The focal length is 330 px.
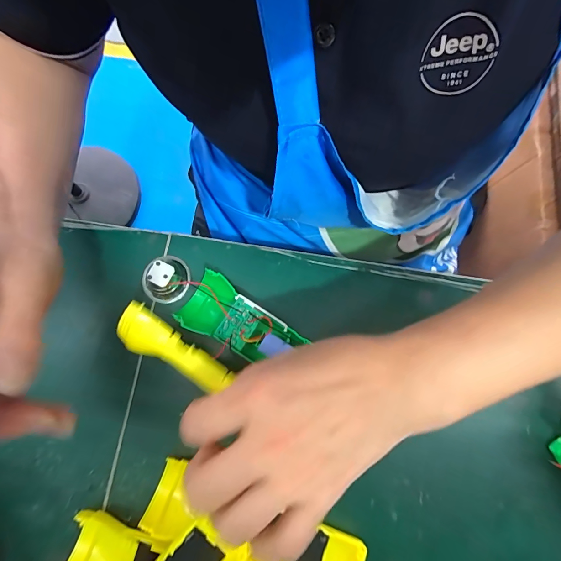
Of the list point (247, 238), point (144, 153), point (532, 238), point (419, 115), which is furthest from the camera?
point (144, 153)

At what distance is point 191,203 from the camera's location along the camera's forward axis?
1179mm

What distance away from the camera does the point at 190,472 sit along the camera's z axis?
169 mm

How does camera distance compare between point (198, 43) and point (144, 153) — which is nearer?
point (198, 43)

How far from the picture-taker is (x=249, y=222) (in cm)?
37.1

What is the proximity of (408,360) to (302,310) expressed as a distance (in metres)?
0.132

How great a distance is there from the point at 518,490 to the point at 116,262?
390 mm

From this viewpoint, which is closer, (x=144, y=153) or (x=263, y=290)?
(x=263, y=290)

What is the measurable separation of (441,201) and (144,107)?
1.178m

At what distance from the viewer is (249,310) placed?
0.272 meters

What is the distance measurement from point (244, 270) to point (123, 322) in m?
0.115

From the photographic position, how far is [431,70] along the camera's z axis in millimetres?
172

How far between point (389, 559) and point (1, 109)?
1.466 feet

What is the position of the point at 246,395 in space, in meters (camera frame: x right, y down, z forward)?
(-0.018, 0.059, 0.166)

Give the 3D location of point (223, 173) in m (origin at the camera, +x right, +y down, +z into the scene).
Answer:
(-0.063, -0.119, 0.367)

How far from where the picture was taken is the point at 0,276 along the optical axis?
169 millimetres

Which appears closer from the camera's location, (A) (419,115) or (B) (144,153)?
(A) (419,115)

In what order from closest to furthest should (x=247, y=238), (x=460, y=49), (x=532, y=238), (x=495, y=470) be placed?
(x=460, y=49) → (x=495, y=470) → (x=247, y=238) → (x=532, y=238)

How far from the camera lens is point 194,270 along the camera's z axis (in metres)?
0.304

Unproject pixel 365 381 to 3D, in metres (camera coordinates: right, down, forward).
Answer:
(0.043, 0.052, 0.172)

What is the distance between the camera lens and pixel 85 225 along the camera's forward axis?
1.012 feet

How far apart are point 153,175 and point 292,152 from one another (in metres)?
1.081

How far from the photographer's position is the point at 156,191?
1.139 m
